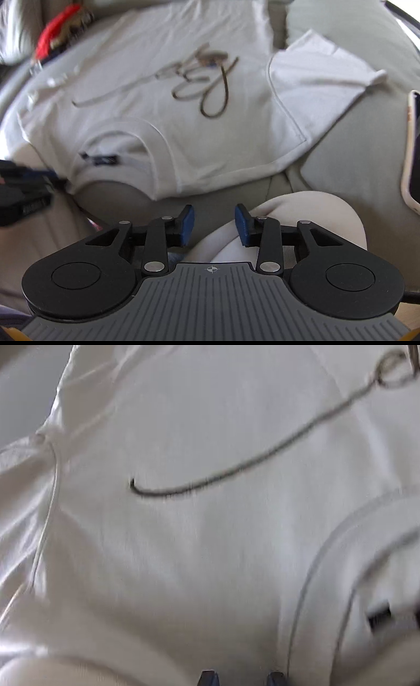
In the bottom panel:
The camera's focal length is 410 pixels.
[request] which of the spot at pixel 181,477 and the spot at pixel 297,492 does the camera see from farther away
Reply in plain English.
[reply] Of the spot at pixel 181,477 and the spot at pixel 297,492, the one with the larger depth is the spot at pixel 181,477.
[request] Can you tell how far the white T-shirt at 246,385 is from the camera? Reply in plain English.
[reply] The white T-shirt at 246,385 appears at a camera distance of 24.6 centimeters.
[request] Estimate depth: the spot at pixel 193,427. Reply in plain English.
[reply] In camera coordinates, the spot at pixel 193,427 has a depth of 23.4 centimeters.
